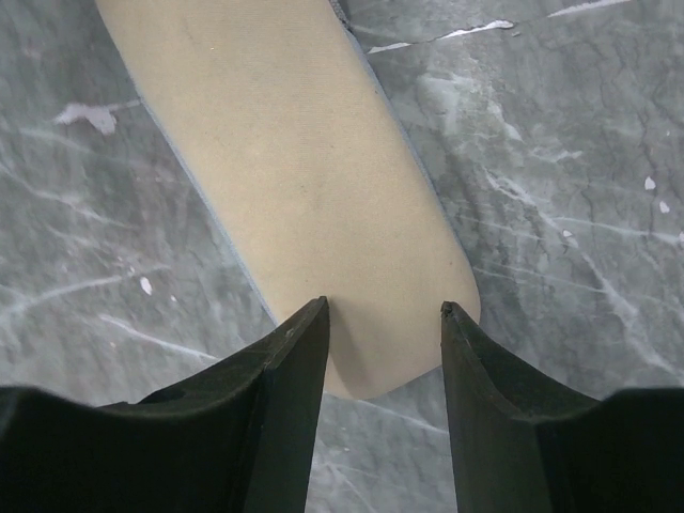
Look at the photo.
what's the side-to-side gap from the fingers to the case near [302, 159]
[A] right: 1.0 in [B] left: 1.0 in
B

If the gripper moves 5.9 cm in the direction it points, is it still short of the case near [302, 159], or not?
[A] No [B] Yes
A

